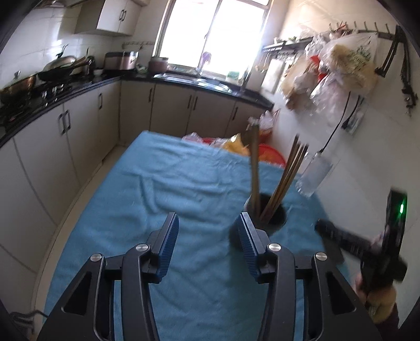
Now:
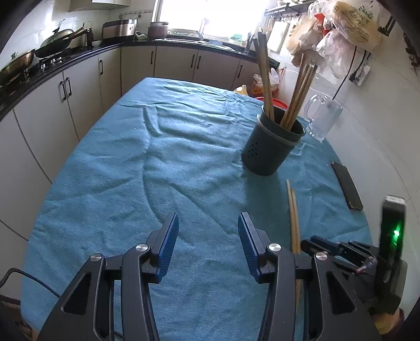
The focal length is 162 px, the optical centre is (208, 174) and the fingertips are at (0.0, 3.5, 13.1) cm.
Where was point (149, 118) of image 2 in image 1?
[146, 193]
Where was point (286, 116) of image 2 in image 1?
[271, 202]
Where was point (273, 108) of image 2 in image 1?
[259, 197]
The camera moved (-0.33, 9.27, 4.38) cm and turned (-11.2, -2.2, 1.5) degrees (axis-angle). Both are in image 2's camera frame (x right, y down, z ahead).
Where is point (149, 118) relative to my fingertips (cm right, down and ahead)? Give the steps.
Same point in image 1: (146, 193)
Lens distortion: too large to triangulate
Depth ≈ 30.6 cm
Right of the camera ≈ -12.3 cm
Down from the camera ≈ -11.6 cm
From the fingertips = (right, down, depth) − fingertips = (-12.3, -11.6, 30.6) − (0.0, 3.5, 13.1) = (-12.3, -15.1, 17.5) cm
Would the fingertips close on that exact spot? no
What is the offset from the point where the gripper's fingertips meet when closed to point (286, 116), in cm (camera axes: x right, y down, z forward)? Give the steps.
Same point in image 1: (271, 202)
Lens distortion: too large to triangulate
Depth ≈ 23.7 cm
Right of the camera ≈ 13.1 cm
Down from the camera ≈ -9.8 cm
From the fingertips = (right, down, depth) − fingertips = (13.1, -9.8, 23.7) − (0.0, 3.5, 13.1) = (13.1, -13.3, 10.6) cm
Would the fingertips close on that exact spot? no
